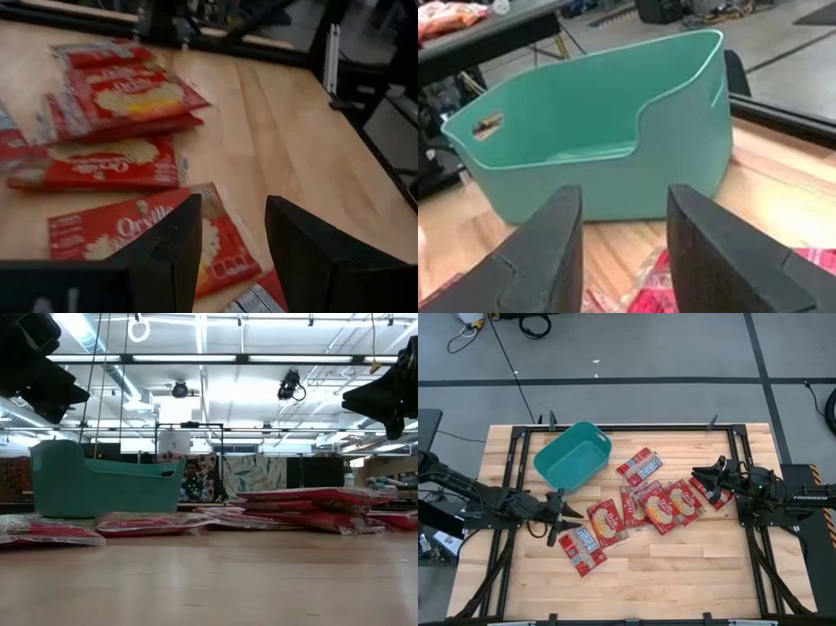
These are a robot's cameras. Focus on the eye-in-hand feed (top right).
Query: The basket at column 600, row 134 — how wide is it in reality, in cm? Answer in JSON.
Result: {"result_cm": 25.9}
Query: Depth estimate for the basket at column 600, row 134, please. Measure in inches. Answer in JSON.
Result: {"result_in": 26.6}
